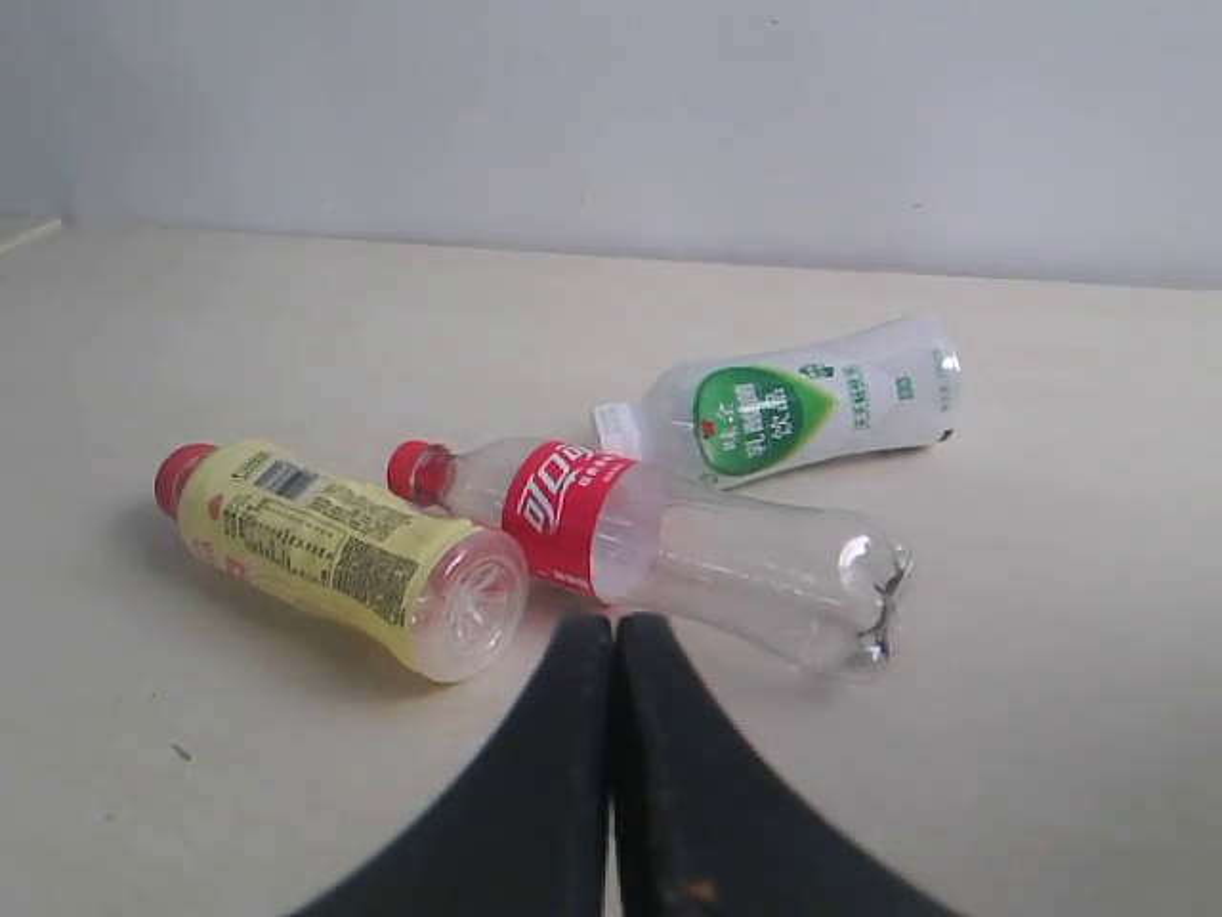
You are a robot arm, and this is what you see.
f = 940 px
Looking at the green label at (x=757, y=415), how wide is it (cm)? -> 6.3 cm
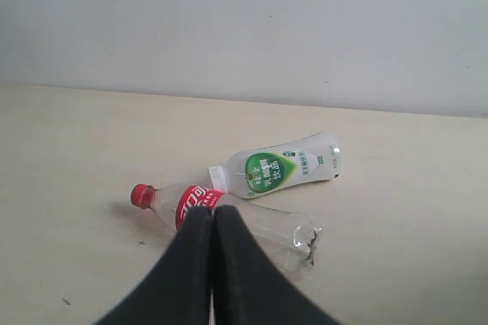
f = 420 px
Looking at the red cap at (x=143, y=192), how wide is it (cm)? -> 3.1 cm
